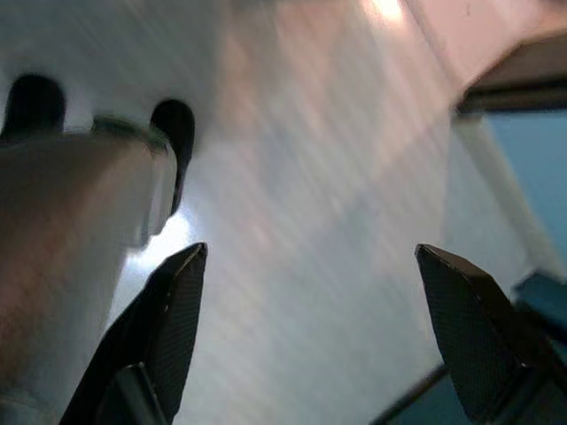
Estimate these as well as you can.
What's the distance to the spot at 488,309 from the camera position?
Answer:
7.7 cm
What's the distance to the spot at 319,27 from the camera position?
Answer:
60.5 cm
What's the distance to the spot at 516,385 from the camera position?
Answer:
6.9 cm
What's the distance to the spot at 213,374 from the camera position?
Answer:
73.4 cm
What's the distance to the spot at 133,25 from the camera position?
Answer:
54.1 cm
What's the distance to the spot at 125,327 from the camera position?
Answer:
7.2 cm
